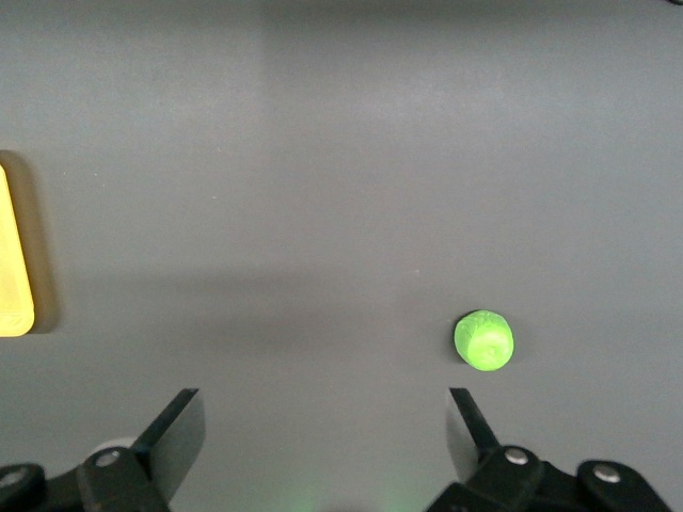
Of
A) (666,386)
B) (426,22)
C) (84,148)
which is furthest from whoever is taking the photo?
(666,386)

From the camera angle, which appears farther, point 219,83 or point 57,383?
point 57,383

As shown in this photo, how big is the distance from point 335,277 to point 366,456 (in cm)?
29.5

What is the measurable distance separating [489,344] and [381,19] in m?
0.42

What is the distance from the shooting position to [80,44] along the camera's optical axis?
0.52 m

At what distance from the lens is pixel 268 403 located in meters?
0.63

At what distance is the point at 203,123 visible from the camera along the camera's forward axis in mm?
535

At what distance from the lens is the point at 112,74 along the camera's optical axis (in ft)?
1.72

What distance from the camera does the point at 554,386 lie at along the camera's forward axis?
60.7 centimetres

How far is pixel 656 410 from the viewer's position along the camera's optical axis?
0.61 metres

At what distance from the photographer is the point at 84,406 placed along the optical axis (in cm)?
64.1

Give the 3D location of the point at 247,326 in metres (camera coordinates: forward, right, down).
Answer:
(0.600, -0.141, 0.101)

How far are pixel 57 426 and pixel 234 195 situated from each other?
47.8cm

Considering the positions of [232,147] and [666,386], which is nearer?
[232,147]

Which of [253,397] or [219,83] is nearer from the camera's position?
[219,83]

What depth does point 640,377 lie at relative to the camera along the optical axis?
59.9 cm

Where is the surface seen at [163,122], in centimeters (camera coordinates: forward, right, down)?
(53.7, -23.6, -17.7)

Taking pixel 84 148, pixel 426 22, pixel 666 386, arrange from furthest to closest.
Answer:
1. pixel 666 386
2. pixel 84 148
3. pixel 426 22

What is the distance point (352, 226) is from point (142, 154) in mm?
297

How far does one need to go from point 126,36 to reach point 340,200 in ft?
1.11

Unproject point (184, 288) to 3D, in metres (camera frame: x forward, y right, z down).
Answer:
(0.589, -0.229, 0.044)

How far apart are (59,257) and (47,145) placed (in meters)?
0.15

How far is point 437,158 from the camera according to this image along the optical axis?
53.7cm
